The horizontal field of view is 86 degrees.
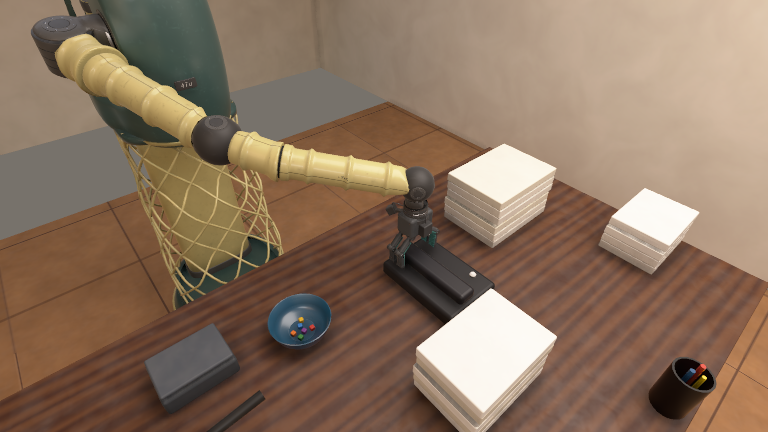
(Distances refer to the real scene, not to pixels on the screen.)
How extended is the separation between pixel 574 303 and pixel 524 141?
207.0cm

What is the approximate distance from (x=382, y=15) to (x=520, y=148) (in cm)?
166.9

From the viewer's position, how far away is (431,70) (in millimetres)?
3344

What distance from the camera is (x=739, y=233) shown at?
7.080 ft

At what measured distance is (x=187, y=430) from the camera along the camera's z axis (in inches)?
32.71

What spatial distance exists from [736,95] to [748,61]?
0.154 m

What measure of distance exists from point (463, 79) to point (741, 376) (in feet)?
7.864

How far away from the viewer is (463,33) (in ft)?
9.707

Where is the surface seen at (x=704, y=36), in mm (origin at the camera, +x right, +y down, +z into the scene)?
(1511, -846, 1934)

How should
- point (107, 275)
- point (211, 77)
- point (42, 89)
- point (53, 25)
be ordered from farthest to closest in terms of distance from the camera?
1. point (42, 89)
2. point (107, 275)
3. point (211, 77)
4. point (53, 25)

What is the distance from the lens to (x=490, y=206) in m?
1.169

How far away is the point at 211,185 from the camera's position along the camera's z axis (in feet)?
5.586

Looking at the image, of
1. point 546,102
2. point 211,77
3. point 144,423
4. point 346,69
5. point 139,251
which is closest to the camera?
point 144,423

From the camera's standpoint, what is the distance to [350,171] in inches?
37.02

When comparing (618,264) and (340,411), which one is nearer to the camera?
(340,411)

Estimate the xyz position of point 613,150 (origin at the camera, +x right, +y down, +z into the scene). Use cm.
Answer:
(138.9, -39.7, 248.3)

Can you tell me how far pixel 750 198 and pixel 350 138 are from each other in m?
2.553

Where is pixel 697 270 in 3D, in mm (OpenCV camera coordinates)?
(904, 157, 1183)

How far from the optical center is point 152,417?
0.850 m

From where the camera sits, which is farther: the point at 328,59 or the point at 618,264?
the point at 328,59

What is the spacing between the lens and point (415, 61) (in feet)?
11.285

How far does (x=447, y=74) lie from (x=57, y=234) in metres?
2.851

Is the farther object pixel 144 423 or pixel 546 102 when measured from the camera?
pixel 546 102
